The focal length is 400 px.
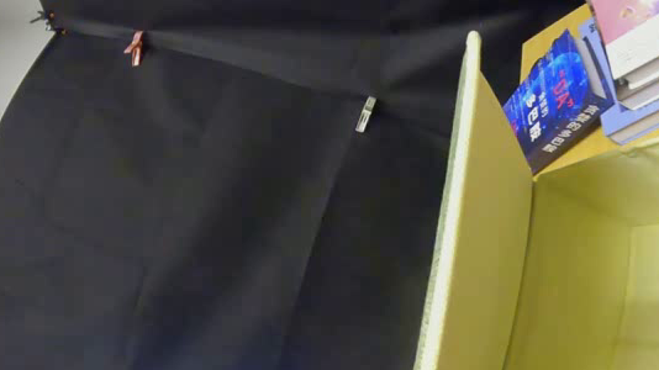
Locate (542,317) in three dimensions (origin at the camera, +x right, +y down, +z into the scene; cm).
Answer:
(17.5, 12.4, 28.5)

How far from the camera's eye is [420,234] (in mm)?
1049

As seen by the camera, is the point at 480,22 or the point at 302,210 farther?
the point at 302,210

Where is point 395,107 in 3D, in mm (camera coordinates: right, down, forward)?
(180, -256, 1132)

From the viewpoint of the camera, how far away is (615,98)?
409mm

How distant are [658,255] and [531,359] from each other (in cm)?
18.9

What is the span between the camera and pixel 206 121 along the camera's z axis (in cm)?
108.7

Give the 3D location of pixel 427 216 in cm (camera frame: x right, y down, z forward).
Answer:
(26.3, 9.5, 106.6)

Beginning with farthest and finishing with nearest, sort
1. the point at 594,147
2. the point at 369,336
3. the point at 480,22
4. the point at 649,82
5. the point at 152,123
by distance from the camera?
the point at 152,123, the point at 369,336, the point at 480,22, the point at 594,147, the point at 649,82

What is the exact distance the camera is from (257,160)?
1070 millimetres

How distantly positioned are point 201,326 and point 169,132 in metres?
0.59

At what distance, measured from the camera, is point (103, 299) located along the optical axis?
0.93m

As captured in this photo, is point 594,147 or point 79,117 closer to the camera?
point 594,147

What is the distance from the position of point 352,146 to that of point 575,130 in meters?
0.69

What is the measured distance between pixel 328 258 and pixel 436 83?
60.5 cm

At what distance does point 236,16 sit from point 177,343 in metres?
0.96

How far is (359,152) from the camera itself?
1105 mm

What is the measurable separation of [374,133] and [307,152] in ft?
0.64

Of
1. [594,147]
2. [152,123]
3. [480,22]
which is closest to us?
[594,147]

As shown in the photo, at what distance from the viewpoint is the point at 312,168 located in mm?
1079

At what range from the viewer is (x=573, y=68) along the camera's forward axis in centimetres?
47.1

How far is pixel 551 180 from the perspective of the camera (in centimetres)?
30.8

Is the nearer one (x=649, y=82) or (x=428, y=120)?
(x=649, y=82)
